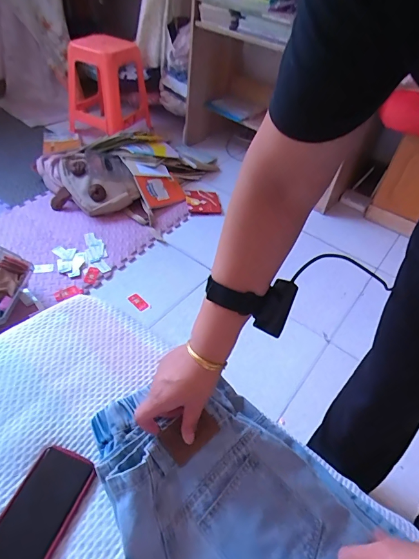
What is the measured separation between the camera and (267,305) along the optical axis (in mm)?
438

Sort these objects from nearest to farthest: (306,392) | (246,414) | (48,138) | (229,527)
1. (229,527)
2. (246,414)
3. (306,392)
4. (48,138)

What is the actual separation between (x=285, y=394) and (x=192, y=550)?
0.82 meters

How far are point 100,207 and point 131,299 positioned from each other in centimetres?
56.6

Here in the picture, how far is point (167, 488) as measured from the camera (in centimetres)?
45.8

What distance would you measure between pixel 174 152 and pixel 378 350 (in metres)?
1.72

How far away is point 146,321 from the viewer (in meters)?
1.32

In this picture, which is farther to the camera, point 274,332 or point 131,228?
point 131,228

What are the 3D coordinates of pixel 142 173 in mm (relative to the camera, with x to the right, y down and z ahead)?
(-329, -517, 1799)

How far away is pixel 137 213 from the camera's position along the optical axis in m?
1.73

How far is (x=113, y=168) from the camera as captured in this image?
5.612ft

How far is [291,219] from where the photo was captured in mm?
391

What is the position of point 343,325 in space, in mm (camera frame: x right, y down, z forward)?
(504, 174, 1391)

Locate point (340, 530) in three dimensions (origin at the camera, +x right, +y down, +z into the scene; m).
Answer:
(0.162, 0.310, 0.457)

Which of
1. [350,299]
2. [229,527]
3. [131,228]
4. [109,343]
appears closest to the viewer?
[229,527]

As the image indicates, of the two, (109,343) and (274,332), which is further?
(109,343)

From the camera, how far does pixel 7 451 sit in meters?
0.51

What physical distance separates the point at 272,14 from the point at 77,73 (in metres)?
1.20

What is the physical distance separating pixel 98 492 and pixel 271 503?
0.23m

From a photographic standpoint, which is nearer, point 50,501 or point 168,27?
point 50,501

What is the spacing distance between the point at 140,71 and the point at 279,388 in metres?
2.08

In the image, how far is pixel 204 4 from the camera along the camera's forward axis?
1.70 meters

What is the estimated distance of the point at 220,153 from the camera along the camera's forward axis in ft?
7.50
